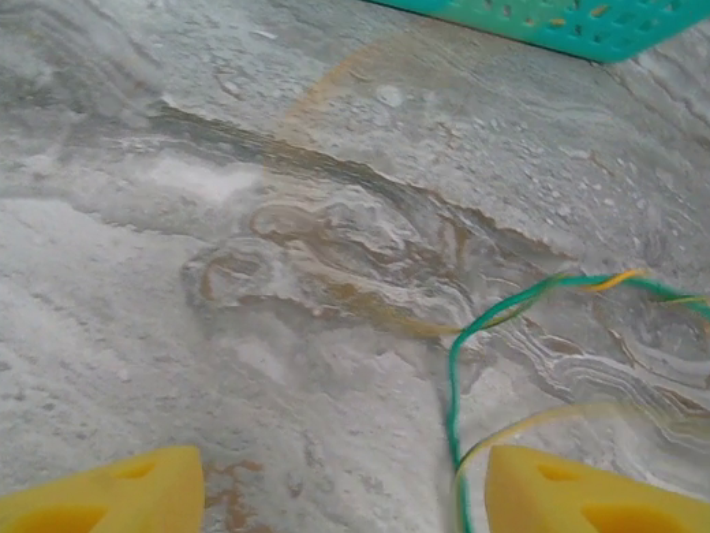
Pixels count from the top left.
Does the teal basket at (x=597, y=3) appear on the left or right relative to the tool tip? Tell me briefly. Answer: Right.
vertical distance from gripper axis to the teal basket at (x=597, y=3) (end-effector frame)? Round it. Answer in a sentence. Answer: Moving 0.08 metres up aligns it.
Does the TCP fall short of the teal basket at (x=597, y=3) after 0.2 metres along its heading? True or false? Answer: False.
